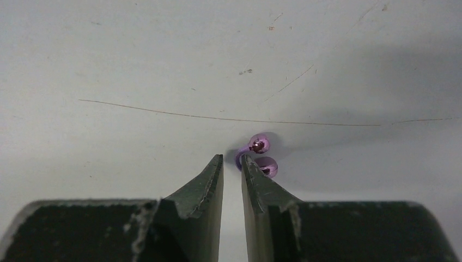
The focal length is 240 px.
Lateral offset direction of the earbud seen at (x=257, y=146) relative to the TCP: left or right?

Should be right.

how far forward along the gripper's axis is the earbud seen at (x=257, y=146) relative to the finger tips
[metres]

Approx. 0.008 metres.

